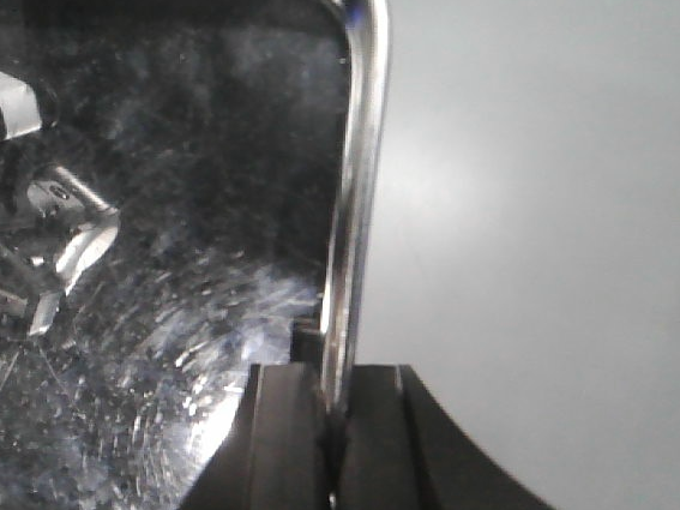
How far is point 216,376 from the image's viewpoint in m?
0.17

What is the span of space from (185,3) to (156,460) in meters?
0.13

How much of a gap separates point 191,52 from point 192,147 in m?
0.03

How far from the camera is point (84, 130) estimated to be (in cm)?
17.9

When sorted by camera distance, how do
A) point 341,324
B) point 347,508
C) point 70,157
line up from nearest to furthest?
point 347,508, point 341,324, point 70,157

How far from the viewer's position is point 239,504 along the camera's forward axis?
0.253ft

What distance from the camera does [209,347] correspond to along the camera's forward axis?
171 millimetres

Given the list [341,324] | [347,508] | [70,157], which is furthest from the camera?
[70,157]

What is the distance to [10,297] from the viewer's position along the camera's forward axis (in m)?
0.18

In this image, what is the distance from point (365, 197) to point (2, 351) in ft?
0.40

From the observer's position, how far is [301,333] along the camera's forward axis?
163 millimetres

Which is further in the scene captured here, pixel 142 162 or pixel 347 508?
pixel 142 162

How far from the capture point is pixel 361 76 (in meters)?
0.15

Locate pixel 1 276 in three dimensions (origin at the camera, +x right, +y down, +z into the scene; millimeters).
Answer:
(-102, 6, 178)

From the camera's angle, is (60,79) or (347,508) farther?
(60,79)

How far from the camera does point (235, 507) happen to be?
7.7cm

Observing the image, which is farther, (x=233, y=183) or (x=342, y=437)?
(x=233, y=183)

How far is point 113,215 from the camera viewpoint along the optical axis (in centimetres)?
18.3

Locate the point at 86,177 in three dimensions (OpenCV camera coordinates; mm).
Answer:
(-78, -24, 181)

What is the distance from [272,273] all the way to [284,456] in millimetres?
83

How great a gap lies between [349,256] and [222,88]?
5.9 cm

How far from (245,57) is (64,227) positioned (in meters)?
0.08

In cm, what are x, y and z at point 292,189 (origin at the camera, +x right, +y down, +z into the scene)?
(-1.3, -1.8, 16.4)
